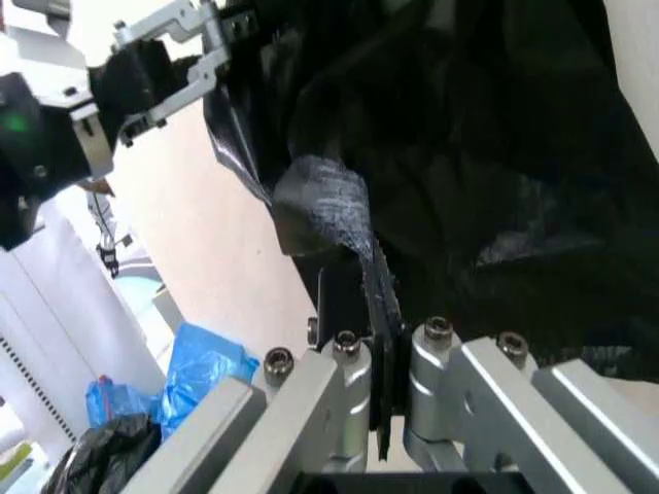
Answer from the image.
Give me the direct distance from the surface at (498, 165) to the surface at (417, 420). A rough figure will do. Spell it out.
twenty-three centimetres
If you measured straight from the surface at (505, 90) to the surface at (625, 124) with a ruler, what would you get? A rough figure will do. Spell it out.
eight centimetres
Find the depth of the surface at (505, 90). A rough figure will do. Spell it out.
twenty-five centimetres
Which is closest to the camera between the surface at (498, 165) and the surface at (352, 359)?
the surface at (352, 359)
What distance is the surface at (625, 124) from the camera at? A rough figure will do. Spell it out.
twenty-three centimetres
